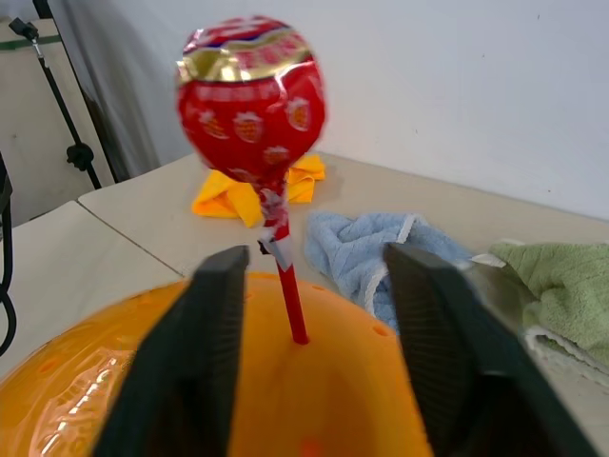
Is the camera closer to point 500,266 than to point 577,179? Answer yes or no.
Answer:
Yes.
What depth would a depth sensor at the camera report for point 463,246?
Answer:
43.0 cm from the camera.
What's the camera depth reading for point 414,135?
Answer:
Around 56.6 cm.
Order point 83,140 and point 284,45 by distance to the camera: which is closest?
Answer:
The nearer one is point 284,45.
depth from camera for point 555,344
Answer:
Roughly 29.7 cm from the viewpoint.
